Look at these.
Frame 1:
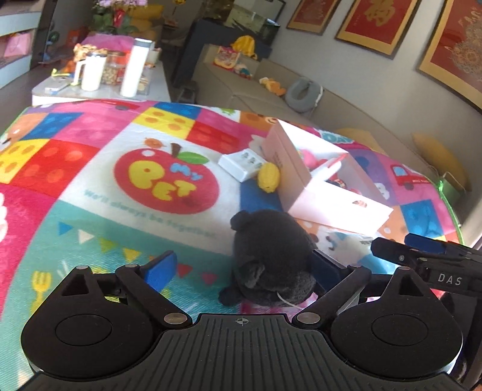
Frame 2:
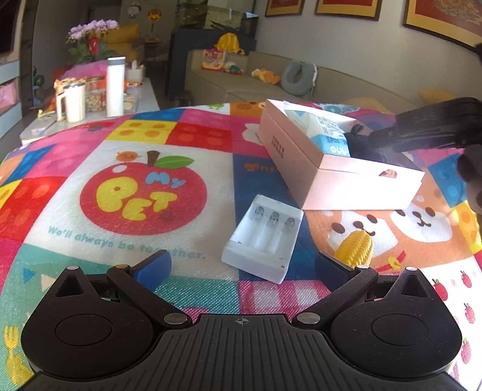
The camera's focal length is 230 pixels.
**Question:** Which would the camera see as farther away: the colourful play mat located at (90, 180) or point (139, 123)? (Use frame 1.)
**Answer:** point (139, 123)

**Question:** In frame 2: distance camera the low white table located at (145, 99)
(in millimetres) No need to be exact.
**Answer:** 921 millimetres

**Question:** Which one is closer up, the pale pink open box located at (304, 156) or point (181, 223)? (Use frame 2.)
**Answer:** point (181, 223)

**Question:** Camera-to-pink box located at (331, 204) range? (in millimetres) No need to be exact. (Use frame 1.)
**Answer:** 299 millimetres

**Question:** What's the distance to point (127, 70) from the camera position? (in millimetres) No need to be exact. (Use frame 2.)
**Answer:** 1170 millimetres

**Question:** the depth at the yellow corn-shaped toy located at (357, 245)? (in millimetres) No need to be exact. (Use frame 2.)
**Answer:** 160 millimetres

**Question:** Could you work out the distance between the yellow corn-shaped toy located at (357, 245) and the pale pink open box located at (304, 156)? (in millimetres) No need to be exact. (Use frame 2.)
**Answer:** 107 millimetres

